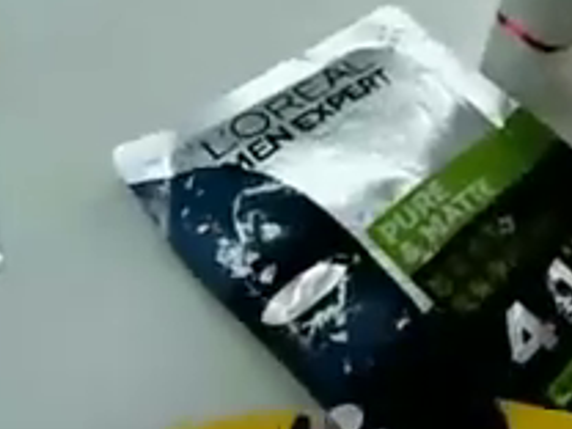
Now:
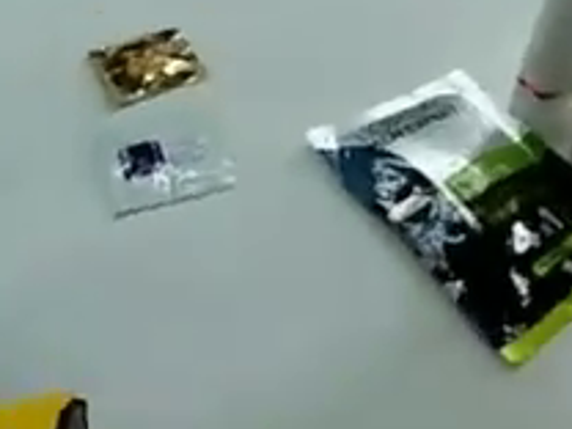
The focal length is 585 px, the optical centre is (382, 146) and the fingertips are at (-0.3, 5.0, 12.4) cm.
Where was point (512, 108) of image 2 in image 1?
[487, 65]
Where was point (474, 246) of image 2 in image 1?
[423, 361]
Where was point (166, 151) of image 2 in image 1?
out of view
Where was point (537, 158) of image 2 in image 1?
[536, 158]
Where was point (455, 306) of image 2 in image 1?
out of view
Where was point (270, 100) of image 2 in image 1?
[70, 89]
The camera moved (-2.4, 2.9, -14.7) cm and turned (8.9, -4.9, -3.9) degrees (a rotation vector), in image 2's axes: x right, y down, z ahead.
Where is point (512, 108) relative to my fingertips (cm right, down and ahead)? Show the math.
Same point in image 1: (487, 65)
Lens distortion: small
Corrected for the turn = (487, 65) rotated by (-8.9, 4.9, 3.9) degrees = (541, 165)
Parallax in y = 165 - 108 = 57 px
Pixels from centre = 165 - 146 = 19 px
Depth = (focal length × move down - pixels from centre × move ahead) / parallax = (585 × 2.9 - 19 × (-14.7)) / 57 = (1696.5 - (-279.3)) / 57 = 1975.8 / 57 = 34.7 cm
Right of the camera ≈ 7.9 cm
Down from the camera ≈ -2.3 cm
Offset = (right, down, depth) - fingertips = (7.9, -2.3, 34.7) - (-0.3, 5.0, 12.4) = (8.2, -7.3, 22.3) cm
Between the fingers? no
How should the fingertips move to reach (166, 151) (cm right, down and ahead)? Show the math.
Same point in image 1: out of view, so can't triangulate
Depth ≈ 29.0 cm
Right of the camera ≈ -11.3 cm
Down from the camera ≈ 0.3 cm
Offset = (right, down, depth) - fingertips = (-11.3, 0.3, 29.0) - (-0.3, 5.0, 12.4) = (-11.0, -4.7, 16.6) cm
Between the fingers? no
